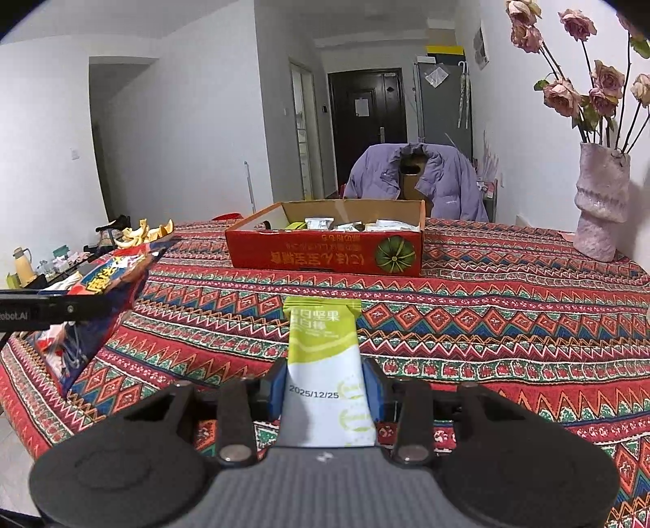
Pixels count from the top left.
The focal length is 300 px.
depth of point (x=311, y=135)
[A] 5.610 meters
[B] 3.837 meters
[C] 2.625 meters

B

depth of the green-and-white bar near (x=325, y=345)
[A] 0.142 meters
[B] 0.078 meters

A

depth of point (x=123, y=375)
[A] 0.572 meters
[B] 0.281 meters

B

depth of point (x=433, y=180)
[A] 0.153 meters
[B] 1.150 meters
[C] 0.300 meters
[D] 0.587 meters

B

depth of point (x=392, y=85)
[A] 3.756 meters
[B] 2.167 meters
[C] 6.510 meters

A

